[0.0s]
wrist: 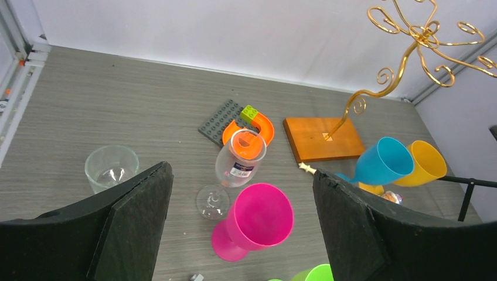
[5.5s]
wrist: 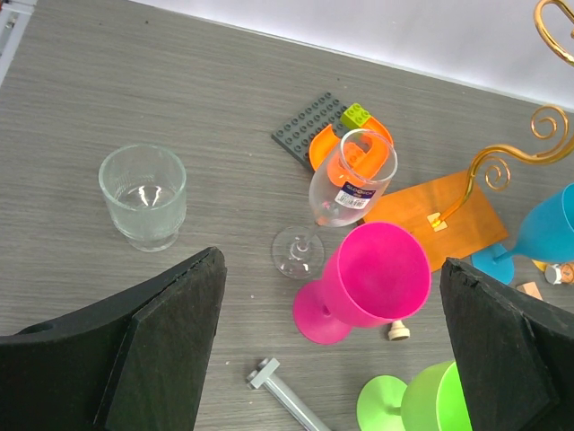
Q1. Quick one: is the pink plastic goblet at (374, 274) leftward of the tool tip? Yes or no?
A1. no

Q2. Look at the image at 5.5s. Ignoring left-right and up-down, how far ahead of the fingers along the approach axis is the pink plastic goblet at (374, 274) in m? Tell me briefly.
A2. Looks like 0.123 m.

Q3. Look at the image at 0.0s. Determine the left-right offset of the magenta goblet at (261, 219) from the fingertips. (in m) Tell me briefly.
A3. For the magenta goblet at (261, 219): 0.023 m to the right.

